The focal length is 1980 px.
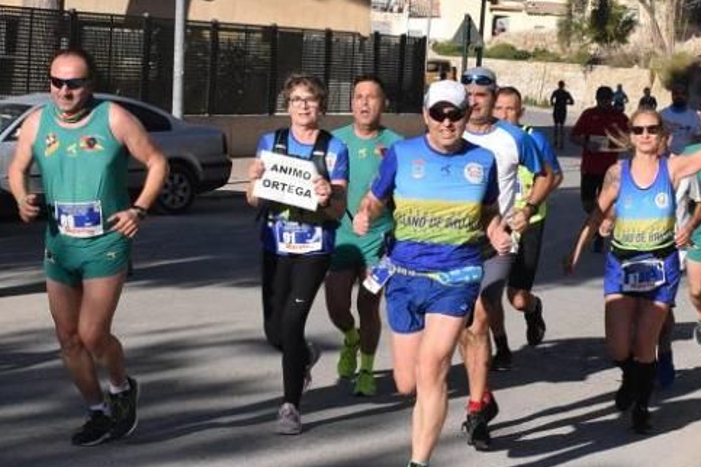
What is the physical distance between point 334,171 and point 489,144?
35.4 inches

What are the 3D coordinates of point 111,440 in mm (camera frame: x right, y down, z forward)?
(-1202, 1038, 9939)

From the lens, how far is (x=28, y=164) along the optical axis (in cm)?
972

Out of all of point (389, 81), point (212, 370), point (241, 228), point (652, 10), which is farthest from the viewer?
point (652, 10)

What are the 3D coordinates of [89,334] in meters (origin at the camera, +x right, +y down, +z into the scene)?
(-1.25, 0.48, 9.51)

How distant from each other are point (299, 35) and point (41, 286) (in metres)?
22.2

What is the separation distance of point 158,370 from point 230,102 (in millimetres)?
23700

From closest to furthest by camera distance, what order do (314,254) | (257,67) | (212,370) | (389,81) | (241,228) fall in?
(314,254) → (212,370) → (241,228) → (257,67) → (389,81)

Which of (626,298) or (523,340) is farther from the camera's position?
(523,340)

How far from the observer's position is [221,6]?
40.9m

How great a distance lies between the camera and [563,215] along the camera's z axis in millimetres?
25857

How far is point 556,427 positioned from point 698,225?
2.05 m

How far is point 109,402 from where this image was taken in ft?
32.4

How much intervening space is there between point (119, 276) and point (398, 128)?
1355 inches

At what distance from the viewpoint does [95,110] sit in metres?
9.56

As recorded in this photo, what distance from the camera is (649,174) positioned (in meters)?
10.8

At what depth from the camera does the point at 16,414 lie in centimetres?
1070

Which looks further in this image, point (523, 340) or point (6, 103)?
point (6, 103)

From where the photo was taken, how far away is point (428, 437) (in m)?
8.59

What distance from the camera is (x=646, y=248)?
10661mm

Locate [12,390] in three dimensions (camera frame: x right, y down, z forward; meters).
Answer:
(-1.96, 0.91, 11.46)

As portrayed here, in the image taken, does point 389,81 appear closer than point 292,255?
No

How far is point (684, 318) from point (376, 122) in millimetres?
5767
